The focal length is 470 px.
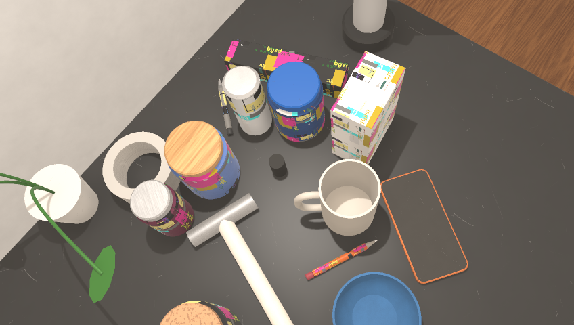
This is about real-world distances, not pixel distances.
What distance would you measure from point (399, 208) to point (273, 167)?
7.68 inches

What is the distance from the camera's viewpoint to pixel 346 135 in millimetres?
640

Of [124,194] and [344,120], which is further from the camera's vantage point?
[124,194]

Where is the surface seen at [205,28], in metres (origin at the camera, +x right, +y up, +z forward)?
(-0.205, 0.336, 1.176)

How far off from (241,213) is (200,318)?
0.181 metres

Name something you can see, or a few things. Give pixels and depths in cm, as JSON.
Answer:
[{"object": "mug", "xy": [345, 196], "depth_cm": 70.6}, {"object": "jar", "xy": [202, 159], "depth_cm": 62.8}, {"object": "cylinder", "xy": [277, 165], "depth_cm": 69.6}]

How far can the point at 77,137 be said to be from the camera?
3.390ft

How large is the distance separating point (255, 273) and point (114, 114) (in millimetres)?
618

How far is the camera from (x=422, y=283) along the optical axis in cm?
65.0

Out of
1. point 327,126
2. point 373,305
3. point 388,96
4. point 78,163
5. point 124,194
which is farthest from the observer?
point 78,163

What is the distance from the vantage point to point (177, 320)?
1.836 feet

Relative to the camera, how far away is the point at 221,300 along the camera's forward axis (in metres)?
0.678

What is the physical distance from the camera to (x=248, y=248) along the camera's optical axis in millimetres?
685

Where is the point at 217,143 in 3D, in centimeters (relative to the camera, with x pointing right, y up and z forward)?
(-9.4, 2.5, 63.4)

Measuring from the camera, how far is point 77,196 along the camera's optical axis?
0.673 m

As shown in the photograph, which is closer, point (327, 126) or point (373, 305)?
point (373, 305)

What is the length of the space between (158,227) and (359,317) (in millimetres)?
305

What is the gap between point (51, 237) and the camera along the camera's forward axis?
0.739 metres
